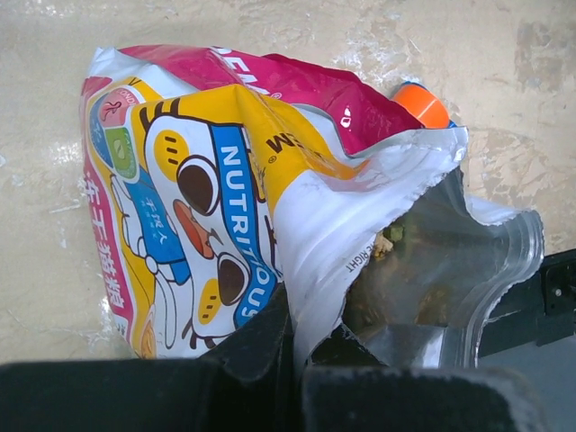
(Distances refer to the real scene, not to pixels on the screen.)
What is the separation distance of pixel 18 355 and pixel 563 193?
0.65m

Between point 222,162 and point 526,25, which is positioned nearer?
point 222,162

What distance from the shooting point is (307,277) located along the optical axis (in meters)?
0.10

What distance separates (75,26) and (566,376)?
73.0 cm

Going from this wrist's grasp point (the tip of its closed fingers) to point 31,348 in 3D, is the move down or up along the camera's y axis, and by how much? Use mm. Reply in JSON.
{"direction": "down", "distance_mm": 100}

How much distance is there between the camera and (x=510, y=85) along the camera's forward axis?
441 mm

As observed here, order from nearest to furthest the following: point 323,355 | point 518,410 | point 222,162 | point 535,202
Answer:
point 518,410 < point 323,355 < point 222,162 < point 535,202

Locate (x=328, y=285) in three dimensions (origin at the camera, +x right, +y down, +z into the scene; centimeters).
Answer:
(1.0, 1.7, 9.4)

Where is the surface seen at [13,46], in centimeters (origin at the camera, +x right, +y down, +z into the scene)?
(-22.9, -14.2, 34.6)

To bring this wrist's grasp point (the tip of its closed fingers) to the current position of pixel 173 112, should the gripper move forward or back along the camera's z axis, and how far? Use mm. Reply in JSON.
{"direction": "forward", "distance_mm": 21}

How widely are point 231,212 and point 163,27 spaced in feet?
0.93

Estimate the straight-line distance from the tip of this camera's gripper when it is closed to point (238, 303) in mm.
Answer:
36

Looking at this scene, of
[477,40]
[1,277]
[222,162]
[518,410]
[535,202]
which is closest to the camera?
[518,410]

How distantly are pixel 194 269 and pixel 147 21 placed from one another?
0.908 feet

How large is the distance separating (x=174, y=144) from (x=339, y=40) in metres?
0.29

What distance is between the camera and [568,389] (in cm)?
52.5

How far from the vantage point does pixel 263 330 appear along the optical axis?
0.09 meters

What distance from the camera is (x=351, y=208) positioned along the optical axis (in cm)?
10.1

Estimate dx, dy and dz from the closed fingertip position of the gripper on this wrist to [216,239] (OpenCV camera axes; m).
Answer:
(-0.037, -0.015, 0.022)

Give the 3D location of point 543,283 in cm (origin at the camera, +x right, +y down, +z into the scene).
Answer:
(34.3, 9.1, 48.6)

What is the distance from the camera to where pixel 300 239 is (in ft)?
0.34

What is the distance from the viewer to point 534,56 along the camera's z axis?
0.44m

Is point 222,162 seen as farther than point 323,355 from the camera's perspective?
Yes

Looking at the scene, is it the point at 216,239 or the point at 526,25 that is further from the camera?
the point at 526,25

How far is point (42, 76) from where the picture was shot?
0.35m

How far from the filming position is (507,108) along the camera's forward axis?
444 mm

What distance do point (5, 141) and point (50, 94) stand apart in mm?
56
